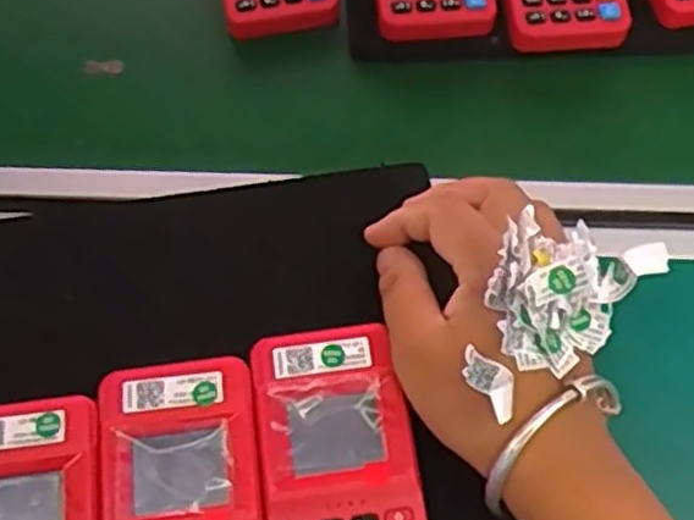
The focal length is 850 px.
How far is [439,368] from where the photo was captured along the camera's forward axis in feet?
1.07

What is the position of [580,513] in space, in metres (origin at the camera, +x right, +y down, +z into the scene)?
(0.085, 0.092, 0.318)

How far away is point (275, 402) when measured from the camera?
34.3 centimetres

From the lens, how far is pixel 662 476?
1.185 feet

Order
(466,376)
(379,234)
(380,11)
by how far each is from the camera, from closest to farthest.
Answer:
(466,376), (379,234), (380,11)

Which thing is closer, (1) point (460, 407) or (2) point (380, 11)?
(1) point (460, 407)

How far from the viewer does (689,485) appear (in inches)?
14.24

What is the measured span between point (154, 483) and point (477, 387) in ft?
0.42

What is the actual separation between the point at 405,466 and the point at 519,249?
9.6 centimetres

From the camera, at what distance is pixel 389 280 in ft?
1.19

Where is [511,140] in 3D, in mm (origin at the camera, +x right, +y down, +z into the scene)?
(93, -68, 478)

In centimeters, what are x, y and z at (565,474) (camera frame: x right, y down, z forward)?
(8.0, 7.8, 32.0)

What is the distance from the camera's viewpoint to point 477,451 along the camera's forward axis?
319mm

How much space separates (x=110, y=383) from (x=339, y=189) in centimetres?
13.7

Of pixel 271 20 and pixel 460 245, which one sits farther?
pixel 271 20

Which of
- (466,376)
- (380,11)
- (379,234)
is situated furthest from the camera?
(380,11)

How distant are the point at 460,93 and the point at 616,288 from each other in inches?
7.05

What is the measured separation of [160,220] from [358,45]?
0.14 meters

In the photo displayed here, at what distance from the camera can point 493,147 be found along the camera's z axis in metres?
0.48

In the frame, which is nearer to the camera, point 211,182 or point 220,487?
point 220,487

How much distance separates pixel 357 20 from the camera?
44.4 centimetres

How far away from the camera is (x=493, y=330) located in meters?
0.31

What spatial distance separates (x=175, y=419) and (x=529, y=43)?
25.3cm
